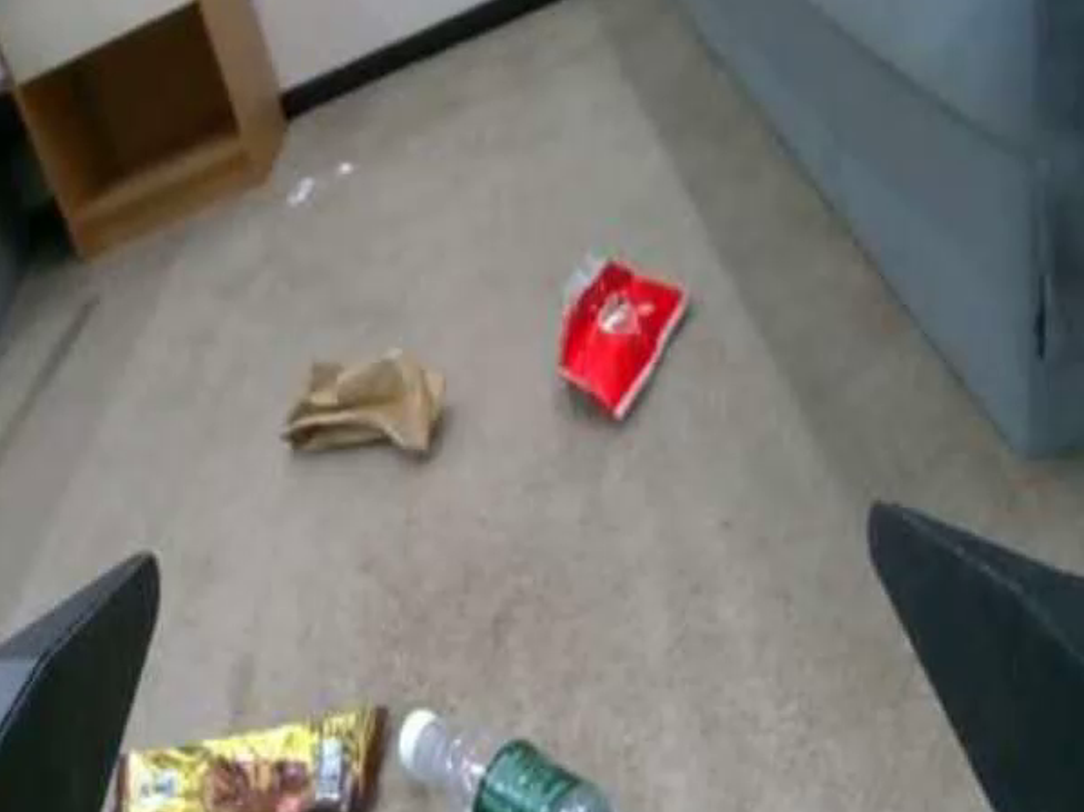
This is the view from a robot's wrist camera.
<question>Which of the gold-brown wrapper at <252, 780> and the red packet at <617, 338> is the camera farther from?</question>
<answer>The red packet.</answer>
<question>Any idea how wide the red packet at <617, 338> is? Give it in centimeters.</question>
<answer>About 9.5 centimeters.</answer>
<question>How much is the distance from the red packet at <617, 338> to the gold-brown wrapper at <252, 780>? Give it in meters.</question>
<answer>About 0.438 meters.</answer>
